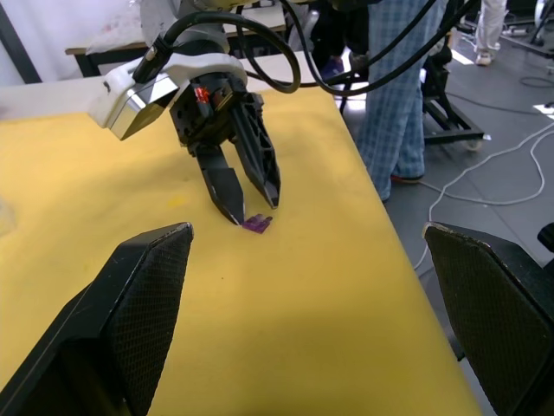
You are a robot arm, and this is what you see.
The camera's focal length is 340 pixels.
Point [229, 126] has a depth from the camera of 0.259 m.
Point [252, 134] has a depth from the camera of 0.242 m.
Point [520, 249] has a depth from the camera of 0.074 m.
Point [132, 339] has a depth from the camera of 0.064 m.
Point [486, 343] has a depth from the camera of 0.072 m.
